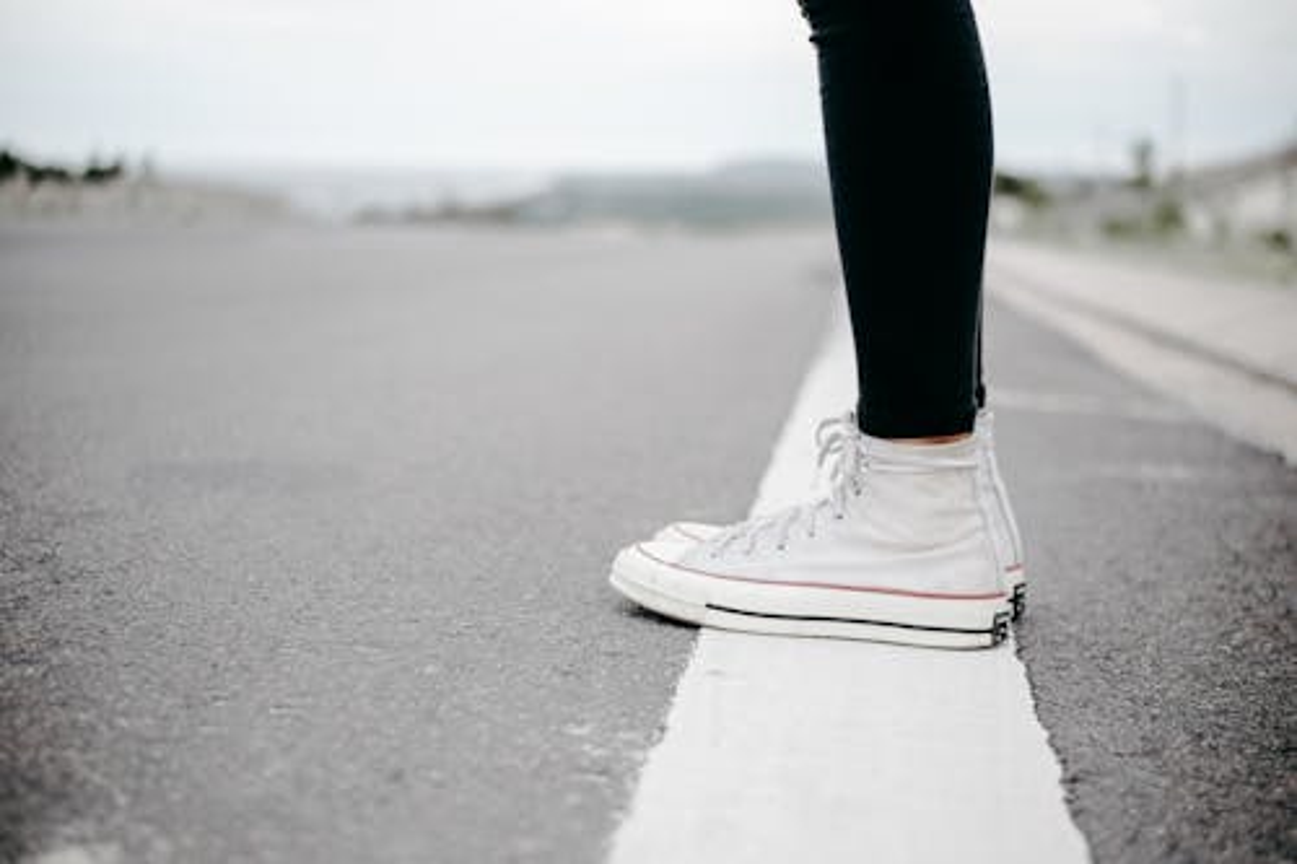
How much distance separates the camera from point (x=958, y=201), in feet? The depth of point (x=958, y=201) is 3.8 ft.
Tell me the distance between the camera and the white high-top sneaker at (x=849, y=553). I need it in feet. From the viewpoint of this photo, the white high-top sneaker at (x=849, y=553) is 4.0 ft away.
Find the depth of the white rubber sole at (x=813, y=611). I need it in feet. The range from the camera to the white rubber sole at (x=813, y=611) is 3.9 ft.
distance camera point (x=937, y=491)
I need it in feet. The camera is separated from point (x=937, y=491) by 3.9 ft.
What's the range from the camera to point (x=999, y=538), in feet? In this image, the depth of point (x=999, y=538) is roughly 4.0 ft.
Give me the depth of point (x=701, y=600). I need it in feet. Point (x=701, y=600) lies at roughly 4.0 ft from the camera.
